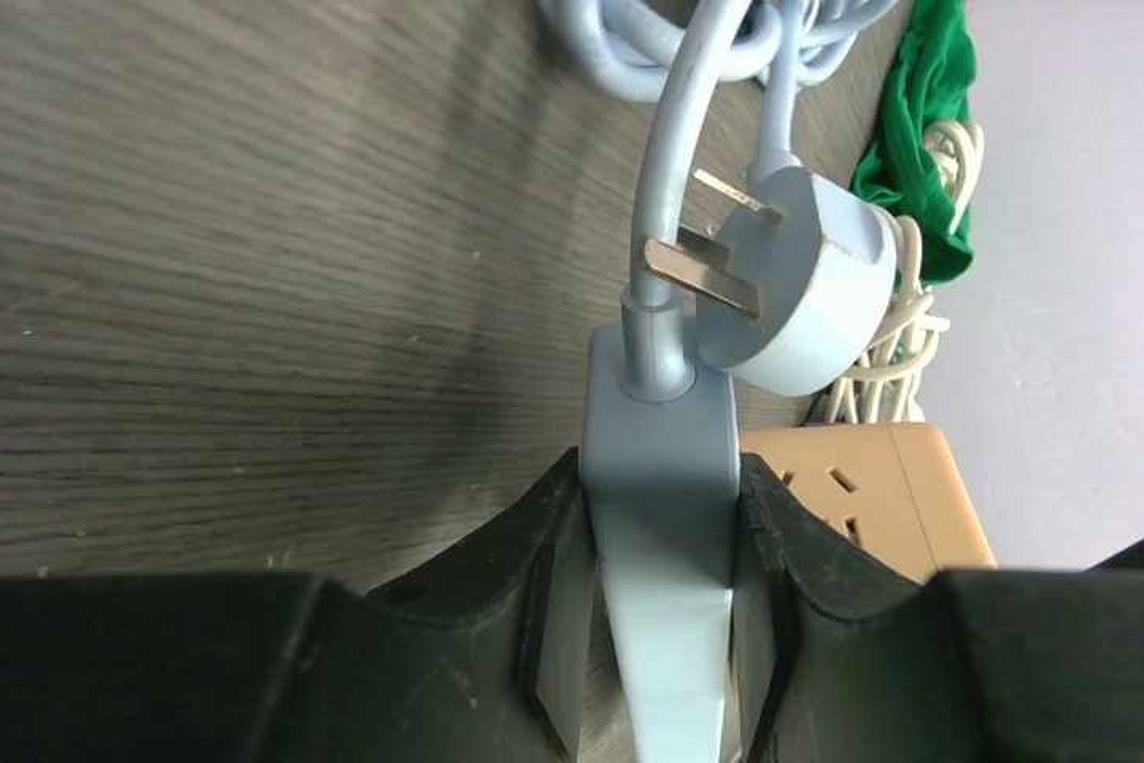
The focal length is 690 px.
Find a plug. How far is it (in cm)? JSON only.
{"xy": [790, 277], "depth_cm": 11.0}
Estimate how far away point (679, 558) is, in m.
0.12
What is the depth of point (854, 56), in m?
0.34
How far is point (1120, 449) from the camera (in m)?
0.61
